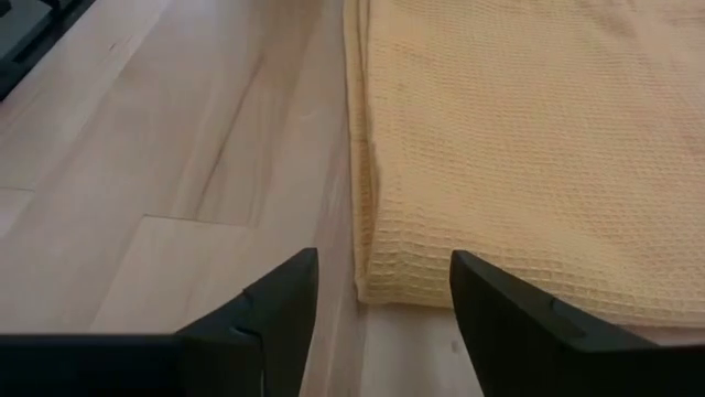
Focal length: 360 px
- How much farther from the camera is pixel (115, 331) than pixel (294, 338), in metres?
- 0.042 m
- Do you think pixel (286, 311) or pixel (660, 83) is closer to the camera?
- pixel (286, 311)
- Determine whether pixel (202, 253) is located at a distance greater than 0.17 m from the camera. (yes/no)
- no
- Would you say pixel (422, 355) sits under 0.06 m away from the camera? (yes/no)
- no
